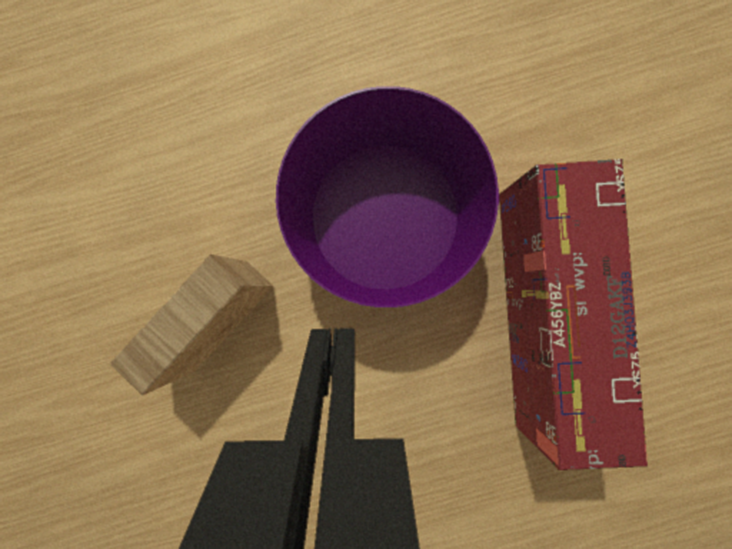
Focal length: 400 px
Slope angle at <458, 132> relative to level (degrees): 87 degrees
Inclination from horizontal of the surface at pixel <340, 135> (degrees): 81 degrees
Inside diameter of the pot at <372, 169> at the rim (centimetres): 10.9cm
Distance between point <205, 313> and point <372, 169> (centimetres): 13.6cm
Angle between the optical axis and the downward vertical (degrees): 3 degrees
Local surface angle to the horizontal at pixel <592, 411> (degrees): 0 degrees
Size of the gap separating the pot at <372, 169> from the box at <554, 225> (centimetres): 1.9cm
